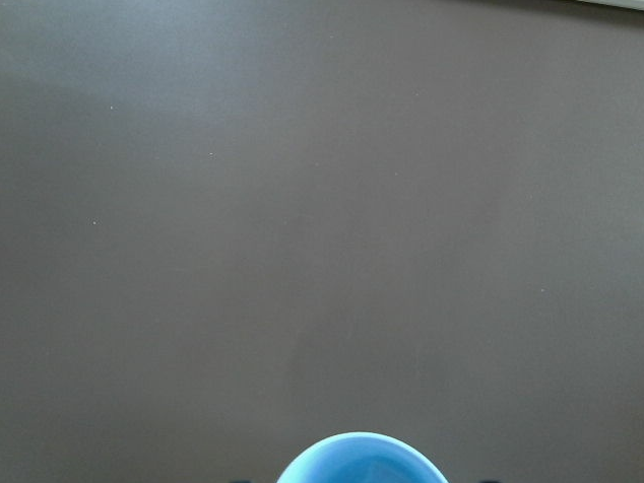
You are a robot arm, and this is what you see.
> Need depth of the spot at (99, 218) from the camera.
0.353 m
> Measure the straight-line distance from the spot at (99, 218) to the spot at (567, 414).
0.334 m
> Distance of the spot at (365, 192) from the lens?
0.322 m
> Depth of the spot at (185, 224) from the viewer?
0.338 m
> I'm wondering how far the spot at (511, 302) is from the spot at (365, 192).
0.117 m
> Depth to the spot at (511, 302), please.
0.276 m
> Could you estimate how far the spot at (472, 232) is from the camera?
0.297 m
